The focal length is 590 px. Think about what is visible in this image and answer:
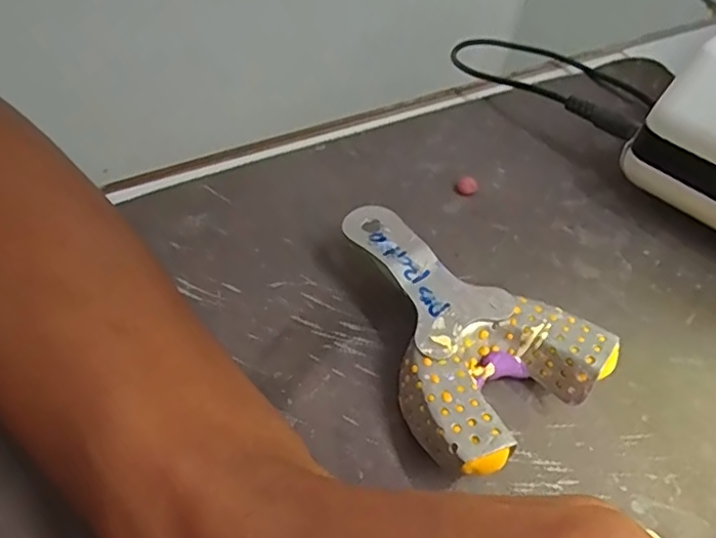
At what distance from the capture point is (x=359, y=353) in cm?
20.4

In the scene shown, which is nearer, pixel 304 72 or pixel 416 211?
pixel 416 211

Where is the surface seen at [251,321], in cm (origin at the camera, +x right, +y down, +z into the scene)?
(-3.8, 1.9, 21.0)

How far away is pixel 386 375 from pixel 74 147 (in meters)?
0.162

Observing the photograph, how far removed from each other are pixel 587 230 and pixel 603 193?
2.8cm

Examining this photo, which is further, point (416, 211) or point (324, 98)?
point (324, 98)

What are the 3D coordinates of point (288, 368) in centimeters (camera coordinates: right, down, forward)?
(-2.4, 3.4, 19.7)

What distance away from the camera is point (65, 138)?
0.229m

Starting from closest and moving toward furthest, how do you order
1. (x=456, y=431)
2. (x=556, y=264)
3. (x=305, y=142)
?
1. (x=456, y=431)
2. (x=556, y=264)
3. (x=305, y=142)

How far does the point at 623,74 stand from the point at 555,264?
5.89 inches

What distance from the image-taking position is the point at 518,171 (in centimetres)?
27.1

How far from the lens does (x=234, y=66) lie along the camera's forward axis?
1.072 ft

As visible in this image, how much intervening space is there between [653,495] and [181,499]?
140 millimetres

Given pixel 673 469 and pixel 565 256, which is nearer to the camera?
pixel 673 469

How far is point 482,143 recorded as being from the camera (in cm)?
28.3

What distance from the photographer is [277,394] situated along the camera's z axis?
19.2cm

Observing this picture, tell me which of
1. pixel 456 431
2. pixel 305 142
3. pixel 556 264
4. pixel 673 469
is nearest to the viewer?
pixel 456 431

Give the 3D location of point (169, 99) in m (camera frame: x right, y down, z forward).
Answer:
(-0.089, -0.080, 0.275)

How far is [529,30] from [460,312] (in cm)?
46.1

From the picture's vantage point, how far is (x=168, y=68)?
0.814ft

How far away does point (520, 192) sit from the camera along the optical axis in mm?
261

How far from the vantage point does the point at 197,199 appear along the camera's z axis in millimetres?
243

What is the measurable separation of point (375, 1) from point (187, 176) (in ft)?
0.844
